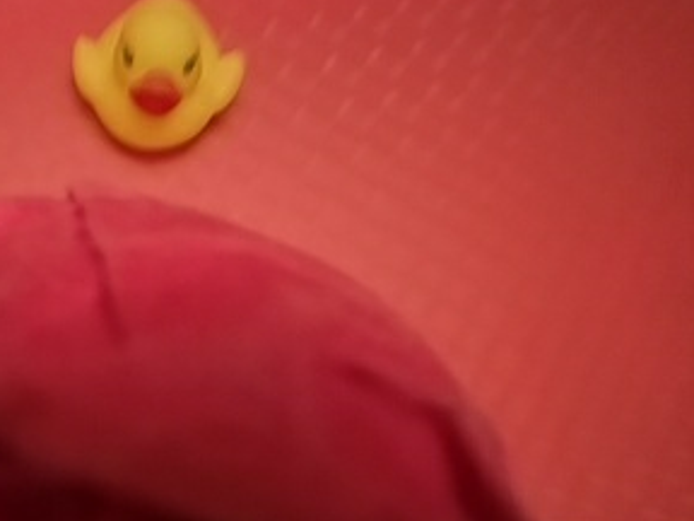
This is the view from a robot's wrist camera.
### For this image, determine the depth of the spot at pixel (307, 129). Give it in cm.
About 19.0 cm from the camera.

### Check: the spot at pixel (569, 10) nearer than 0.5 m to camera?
yes

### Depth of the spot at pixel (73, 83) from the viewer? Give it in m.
0.175 m from the camera.

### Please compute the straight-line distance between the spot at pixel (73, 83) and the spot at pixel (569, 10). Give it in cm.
roughly 12.8 cm

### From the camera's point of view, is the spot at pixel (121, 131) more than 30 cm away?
no

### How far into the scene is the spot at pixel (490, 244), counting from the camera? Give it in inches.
It's roughly 7.8 in from the lens.

